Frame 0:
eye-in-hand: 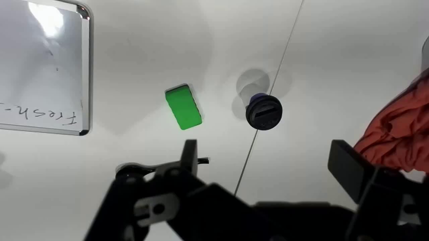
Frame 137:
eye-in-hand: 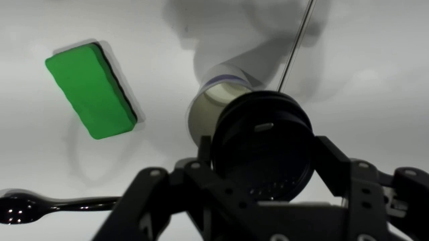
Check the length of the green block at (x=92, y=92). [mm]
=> 103 millimetres
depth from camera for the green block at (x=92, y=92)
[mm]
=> 267 millimetres
